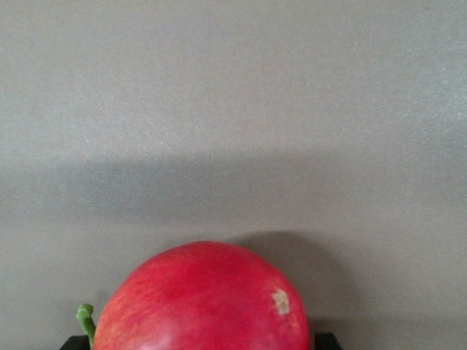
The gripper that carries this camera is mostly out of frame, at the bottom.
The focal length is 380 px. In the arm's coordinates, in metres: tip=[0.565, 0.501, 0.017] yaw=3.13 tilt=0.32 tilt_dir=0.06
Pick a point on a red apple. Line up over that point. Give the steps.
Red apple: pixel (201, 341)
Where the gripper would land: (204, 343)
Error right in the picture ≈ 0.017 m
Error up in the picture ≈ 0.026 m
Picture right, in the arm's axes = (cos(yaw), sin(yaw)) = (cos(3.13), sin(3.13)) = (-1.000, 0.012)
Picture up, in the arm's axes = (-sin(yaw), cos(yaw)) = (-0.012, -1.000)
Move = error right * picture right + error up * picture up = 0.017 * (-1.000, 0.012) + 0.026 * (-0.012, -1.000) = (-0.017, -0.026) m
Goal = tip + move = (0.565, 0.501) + (-0.017, -0.026) = (0.548, 0.475) m
Length of the move = sqrt((-0.017)^2 + (-0.026)^2) = 0.031 m
Lined up before moving (within 0.02 m)? 0.031 >= 0.02, so no
